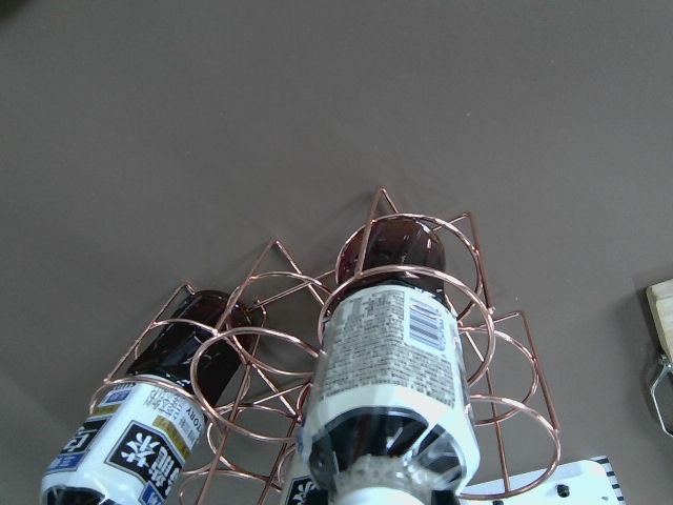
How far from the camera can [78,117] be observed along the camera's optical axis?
32.5cm

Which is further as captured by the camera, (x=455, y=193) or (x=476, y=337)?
(x=476, y=337)

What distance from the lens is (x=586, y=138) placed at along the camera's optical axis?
0.30 metres

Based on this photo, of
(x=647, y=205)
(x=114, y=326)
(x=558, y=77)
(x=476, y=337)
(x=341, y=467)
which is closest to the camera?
(x=341, y=467)

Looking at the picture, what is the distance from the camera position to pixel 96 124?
1.069 feet

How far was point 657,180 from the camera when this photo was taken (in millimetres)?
305

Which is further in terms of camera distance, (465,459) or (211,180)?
(211,180)

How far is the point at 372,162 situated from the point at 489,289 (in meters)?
0.13

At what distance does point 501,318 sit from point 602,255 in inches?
3.25

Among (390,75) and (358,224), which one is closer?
(390,75)

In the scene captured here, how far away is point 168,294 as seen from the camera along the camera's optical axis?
15.39 inches

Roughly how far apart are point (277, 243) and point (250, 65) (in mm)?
123

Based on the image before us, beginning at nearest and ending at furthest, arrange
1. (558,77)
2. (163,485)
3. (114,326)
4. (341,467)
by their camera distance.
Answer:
1. (341,467)
2. (163,485)
3. (558,77)
4. (114,326)

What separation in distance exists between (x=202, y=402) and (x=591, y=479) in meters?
0.36

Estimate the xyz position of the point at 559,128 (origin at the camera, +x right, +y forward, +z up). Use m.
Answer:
(0.135, 0.296, 0.074)

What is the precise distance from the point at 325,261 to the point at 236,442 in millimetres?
228

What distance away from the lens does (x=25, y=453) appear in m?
0.52

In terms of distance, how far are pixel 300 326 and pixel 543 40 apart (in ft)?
0.85

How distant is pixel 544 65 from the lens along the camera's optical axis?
0.28 m

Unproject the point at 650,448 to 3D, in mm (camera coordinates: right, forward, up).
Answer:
(272, 421, -172)

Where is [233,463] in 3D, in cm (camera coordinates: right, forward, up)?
(-10.4, 48.5, -21.2)

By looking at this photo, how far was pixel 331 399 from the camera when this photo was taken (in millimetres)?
168

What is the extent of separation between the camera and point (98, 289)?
396mm
